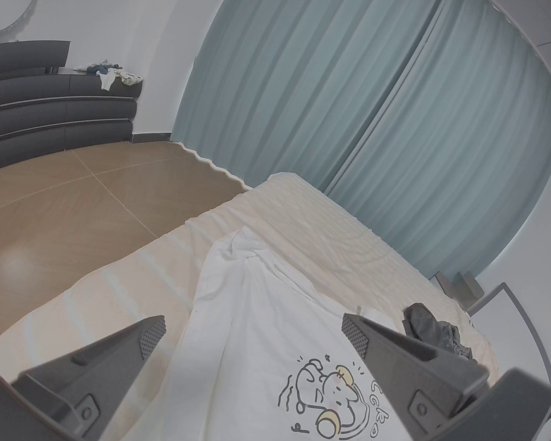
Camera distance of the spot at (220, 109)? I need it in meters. 1.480
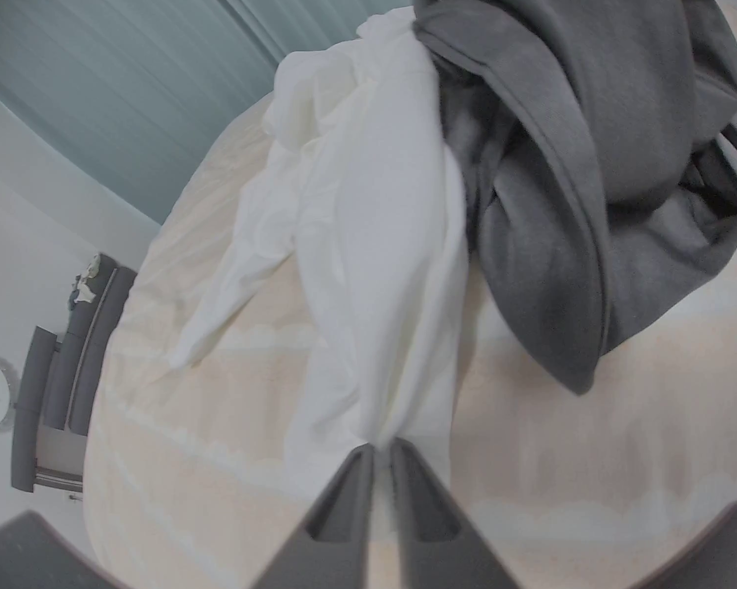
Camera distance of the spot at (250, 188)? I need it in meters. 0.239
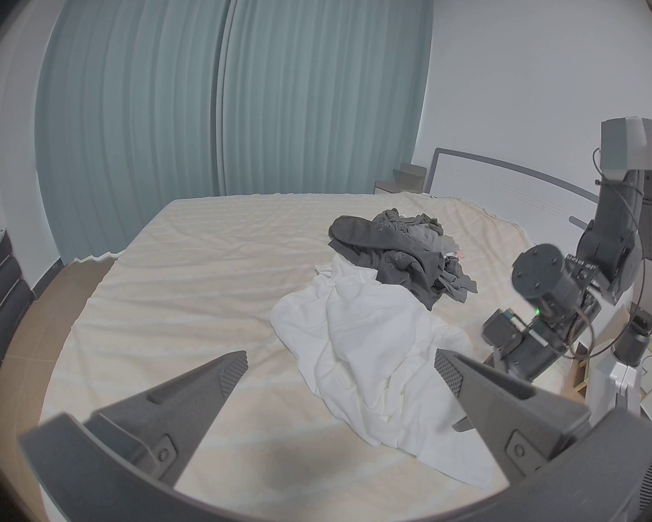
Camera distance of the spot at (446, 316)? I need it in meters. 0.401
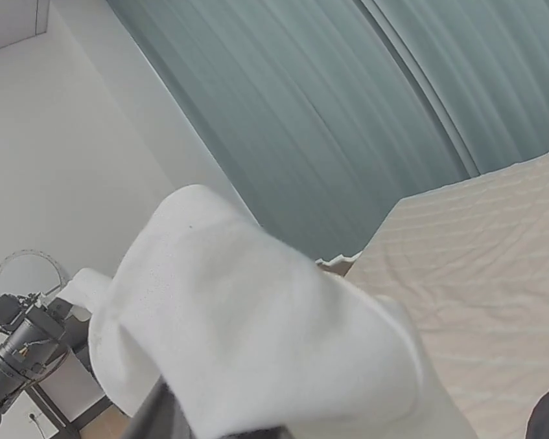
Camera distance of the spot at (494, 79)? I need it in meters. 1.218
